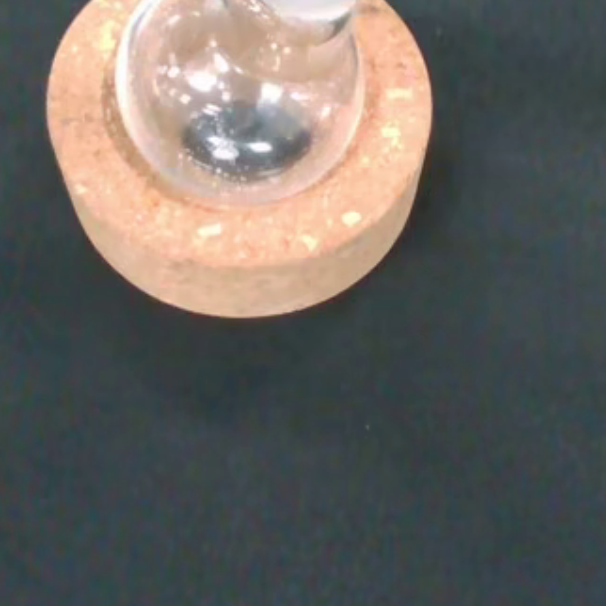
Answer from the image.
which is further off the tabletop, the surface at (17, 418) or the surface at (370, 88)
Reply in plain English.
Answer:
Of the surface at (17, 418) and the surface at (370, 88), the surface at (370, 88) is higher.
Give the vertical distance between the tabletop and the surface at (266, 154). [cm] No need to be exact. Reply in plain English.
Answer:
The surface at (266, 154) is 3 centimetres above the tabletop.
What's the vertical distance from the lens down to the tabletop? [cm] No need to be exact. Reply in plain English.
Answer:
The camera is 23 centimetres above the tabletop.
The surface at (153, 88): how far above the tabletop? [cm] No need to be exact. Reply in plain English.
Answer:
Relative to the tabletop, the height of the surface at (153, 88) is 4 centimetres.
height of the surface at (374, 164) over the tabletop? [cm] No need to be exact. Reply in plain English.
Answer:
Measured up from the tabletop, the surface at (374, 164) is at 3 centimetres.
